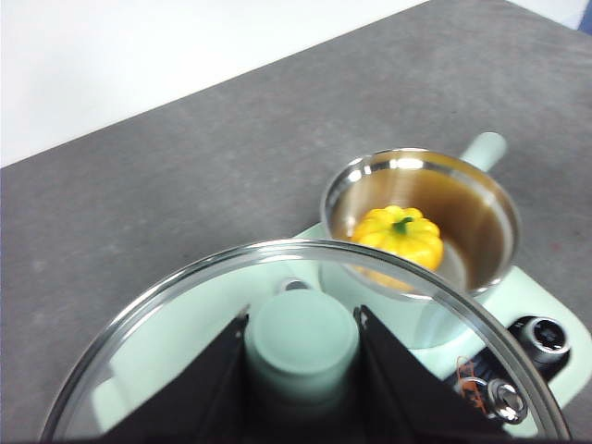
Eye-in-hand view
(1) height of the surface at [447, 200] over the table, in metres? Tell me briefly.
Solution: The surface at [447, 200] is 0.112 meters above the table.
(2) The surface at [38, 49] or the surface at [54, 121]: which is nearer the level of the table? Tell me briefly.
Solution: Of the surface at [38, 49] and the surface at [54, 121], the surface at [54, 121] is lower.
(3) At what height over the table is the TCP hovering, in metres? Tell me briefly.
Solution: The tool tip's height over the table is 0.288 meters.
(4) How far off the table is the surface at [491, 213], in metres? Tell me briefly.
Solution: Measured up from the table, the surface at [491, 213] is at 0.129 meters.
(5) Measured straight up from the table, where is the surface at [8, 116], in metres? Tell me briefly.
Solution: Relative to the table, the height of the surface at [8, 116] is 0.064 meters.
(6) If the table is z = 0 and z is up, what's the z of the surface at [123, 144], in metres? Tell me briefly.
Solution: The surface at [123, 144] is 0.000 meters above the table.
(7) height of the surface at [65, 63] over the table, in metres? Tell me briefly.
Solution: Measured up from the table, the surface at [65, 63] is at 0.105 meters.
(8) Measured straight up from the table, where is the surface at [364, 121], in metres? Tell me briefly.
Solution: Measured up from the table, the surface at [364, 121] is at 0.000 meters.
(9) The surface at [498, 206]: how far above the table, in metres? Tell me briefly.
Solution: Measured up from the table, the surface at [498, 206] is at 0.136 meters.
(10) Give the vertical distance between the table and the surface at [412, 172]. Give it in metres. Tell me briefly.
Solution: Relative to the table, the height of the surface at [412, 172] is 0.129 meters.
